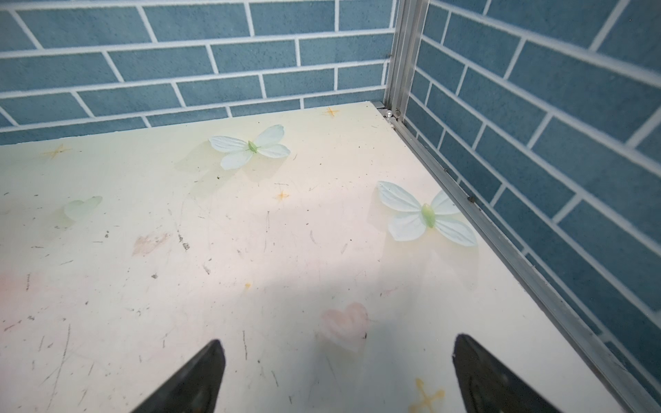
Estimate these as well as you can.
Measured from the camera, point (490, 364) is 7.5 centimetres away.
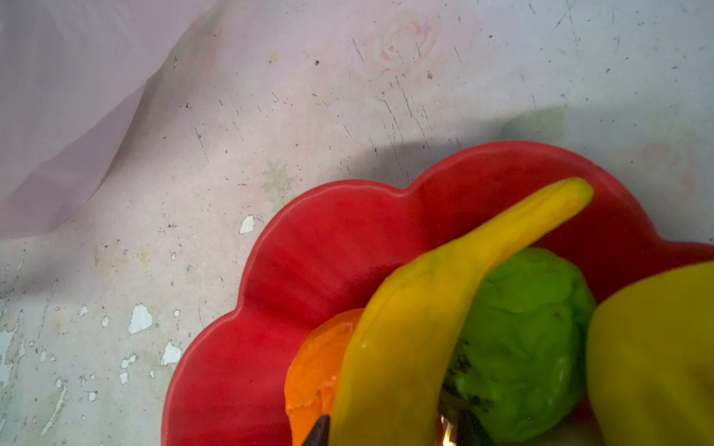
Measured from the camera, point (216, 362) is 14.9 centimetres away.
